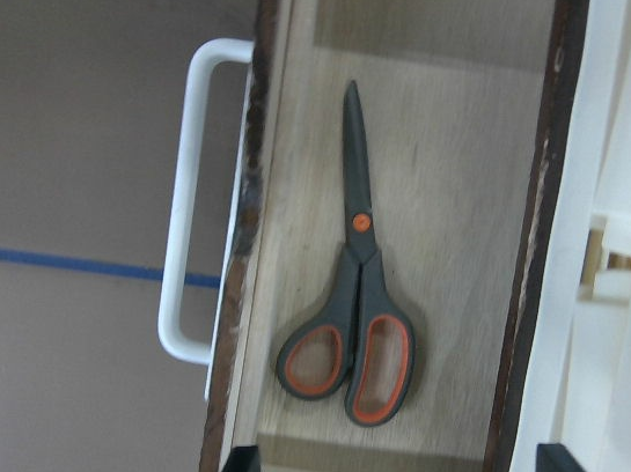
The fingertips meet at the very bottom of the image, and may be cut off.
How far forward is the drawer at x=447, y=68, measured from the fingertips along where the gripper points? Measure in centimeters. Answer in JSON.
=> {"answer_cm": 14.5}
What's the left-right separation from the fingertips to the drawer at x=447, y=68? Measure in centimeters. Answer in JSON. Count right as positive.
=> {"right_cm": 3.8}
